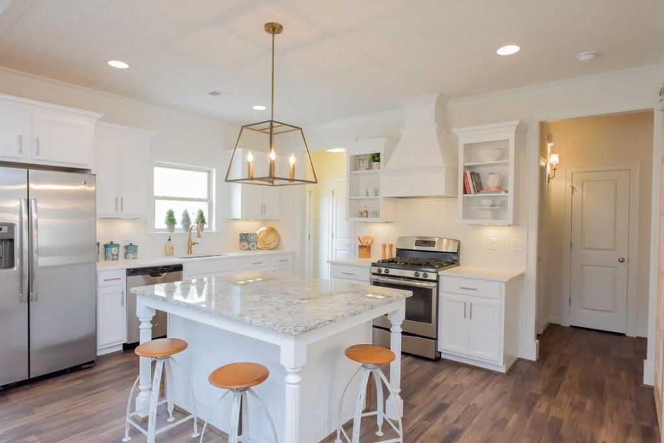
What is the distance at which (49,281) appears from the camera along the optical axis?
11.1 ft

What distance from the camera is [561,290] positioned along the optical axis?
5324mm

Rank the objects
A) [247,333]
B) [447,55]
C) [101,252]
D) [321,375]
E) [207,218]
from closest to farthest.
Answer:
[247,333]
[321,375]
[447,55]
[101,252]
[207,218]

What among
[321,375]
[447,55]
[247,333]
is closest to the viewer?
[247,333]

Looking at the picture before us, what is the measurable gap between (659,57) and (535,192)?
56.4 inches

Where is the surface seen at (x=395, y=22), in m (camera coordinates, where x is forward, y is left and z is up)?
(2.67, -0.42, 1.33)

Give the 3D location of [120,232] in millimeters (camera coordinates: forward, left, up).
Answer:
(4523, 2399, -125)

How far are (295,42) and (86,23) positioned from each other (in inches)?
56.6

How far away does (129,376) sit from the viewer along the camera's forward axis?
11.5ft

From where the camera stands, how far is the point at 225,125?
18.6 feet

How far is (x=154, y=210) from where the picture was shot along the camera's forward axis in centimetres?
493

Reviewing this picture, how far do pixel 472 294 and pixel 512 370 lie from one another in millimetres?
806

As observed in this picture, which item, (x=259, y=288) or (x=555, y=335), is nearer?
(x=259, y=288)

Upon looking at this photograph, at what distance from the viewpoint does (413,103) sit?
14.5 feet

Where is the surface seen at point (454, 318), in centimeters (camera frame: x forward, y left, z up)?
(391, -120, -95)

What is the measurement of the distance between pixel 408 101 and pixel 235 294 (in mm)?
2979

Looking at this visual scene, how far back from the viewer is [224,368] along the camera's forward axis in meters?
2.18

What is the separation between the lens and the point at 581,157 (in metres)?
5.16

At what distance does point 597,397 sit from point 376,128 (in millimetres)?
3581

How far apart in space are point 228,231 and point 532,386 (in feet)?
13.6

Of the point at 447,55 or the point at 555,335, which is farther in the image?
the point at 555,335

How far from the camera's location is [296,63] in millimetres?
3422

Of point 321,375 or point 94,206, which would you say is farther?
point 94,206
